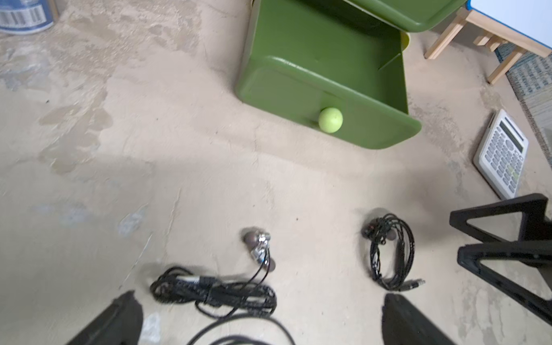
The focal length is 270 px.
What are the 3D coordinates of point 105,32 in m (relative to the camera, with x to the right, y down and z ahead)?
(-0.155, -0.120, 0.232)

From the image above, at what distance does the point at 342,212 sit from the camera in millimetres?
290

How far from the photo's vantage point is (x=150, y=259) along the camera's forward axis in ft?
0.655

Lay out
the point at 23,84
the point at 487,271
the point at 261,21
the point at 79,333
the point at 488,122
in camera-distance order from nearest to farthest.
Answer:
the point at 79,333
the point at 23,84
the point at 487,271
the point at 261,21
the point at 488,122

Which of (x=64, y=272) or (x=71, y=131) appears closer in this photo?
(x=64, y=272)

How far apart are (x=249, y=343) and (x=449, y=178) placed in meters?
0.337

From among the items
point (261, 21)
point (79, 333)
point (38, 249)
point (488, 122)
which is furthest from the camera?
point (488, 122)

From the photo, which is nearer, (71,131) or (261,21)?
(71,131)

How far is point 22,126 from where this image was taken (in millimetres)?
186

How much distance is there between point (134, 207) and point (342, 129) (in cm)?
21.4

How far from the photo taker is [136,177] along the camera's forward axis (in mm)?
210

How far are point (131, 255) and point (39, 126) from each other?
0.369 ft

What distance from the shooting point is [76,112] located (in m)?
0.204

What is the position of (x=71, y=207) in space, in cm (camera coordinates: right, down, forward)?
(-14.5, 2.3, 18.6)

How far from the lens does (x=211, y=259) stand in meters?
0.219

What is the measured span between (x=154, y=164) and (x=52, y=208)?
72 mm

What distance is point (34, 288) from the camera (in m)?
0.166

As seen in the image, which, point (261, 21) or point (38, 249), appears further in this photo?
point (261, 21)

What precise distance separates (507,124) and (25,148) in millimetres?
669

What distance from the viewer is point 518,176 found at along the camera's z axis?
1.482 ft

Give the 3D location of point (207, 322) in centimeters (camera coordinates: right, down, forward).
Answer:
(-5.1, 10.3, 20.5)

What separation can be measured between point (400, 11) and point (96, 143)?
309mm

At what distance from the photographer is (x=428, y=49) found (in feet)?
1.531
